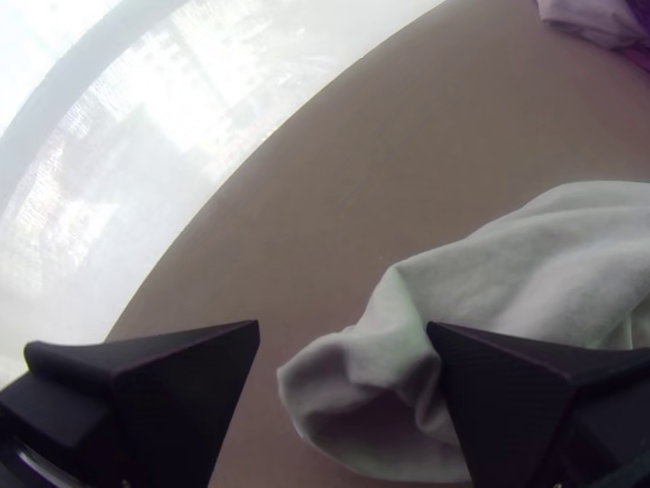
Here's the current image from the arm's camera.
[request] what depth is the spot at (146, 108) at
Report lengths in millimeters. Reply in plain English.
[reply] 275 mm.
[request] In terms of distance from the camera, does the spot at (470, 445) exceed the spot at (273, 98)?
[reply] no
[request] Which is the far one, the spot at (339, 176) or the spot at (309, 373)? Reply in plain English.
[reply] The farther one is the spot at (339, 176).
